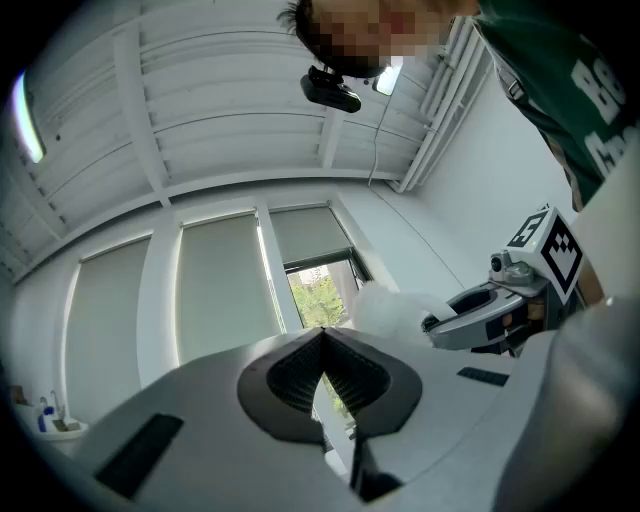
Is the camera closer to the surface at (459, 261) than to the surface at (248, 161)? (Y/N) -> N
Out of the surface at (337, 245) and the surface at (264, 246), which is closer in? -> surface at (264, 246)
Estimate depth: the surface at (301, 254). Report lengths in m. Number only. -> 1.26
Assess if the surface at (389, 186) is at a larger distance from the camera than the surface at (296, 280). (Y/N) -> Y
